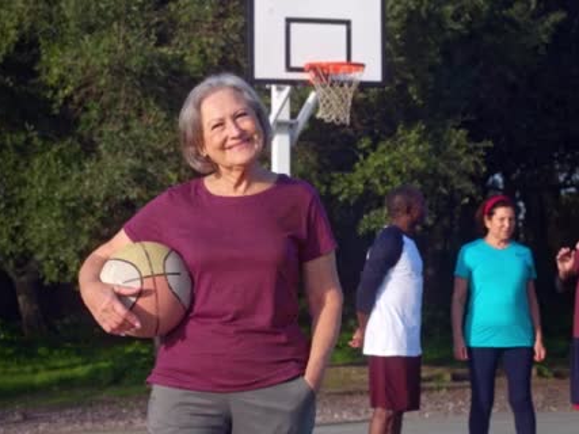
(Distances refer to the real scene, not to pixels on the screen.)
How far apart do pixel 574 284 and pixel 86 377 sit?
27.2 ft

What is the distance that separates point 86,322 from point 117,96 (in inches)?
484

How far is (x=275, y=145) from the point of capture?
10.6 m

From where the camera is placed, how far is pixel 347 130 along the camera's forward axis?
14739 millimetres

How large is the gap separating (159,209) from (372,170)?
9.81 m

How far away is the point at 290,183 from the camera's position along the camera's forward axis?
4.24m

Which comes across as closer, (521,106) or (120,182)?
(120,182)

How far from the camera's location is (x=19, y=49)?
14.8 meters

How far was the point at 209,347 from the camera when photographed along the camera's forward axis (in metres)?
4.04

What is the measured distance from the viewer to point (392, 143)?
1428 cm

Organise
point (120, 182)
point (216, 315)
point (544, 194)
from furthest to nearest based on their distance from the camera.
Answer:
point (544, 194) → point (120, 182) → point (216, 315)

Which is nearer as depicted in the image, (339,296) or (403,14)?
(339,296)

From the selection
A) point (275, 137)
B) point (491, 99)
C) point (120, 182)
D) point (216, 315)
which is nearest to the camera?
point (216, 315)

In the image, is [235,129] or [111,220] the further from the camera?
[111,220]

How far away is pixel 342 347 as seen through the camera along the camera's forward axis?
18800 millimetres

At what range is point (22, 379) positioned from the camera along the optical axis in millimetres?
17036

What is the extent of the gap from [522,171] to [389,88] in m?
11.1

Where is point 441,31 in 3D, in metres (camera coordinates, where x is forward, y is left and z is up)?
(14.43, -1.65, 2.01)

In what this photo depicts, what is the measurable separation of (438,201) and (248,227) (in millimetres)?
11272

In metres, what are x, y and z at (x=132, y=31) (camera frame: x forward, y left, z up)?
(13.49, 1.59, 1.87)

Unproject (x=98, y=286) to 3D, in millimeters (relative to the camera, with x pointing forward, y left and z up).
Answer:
(4077, 583, -213)

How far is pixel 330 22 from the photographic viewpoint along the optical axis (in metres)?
11.3

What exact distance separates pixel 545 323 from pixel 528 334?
16689mm
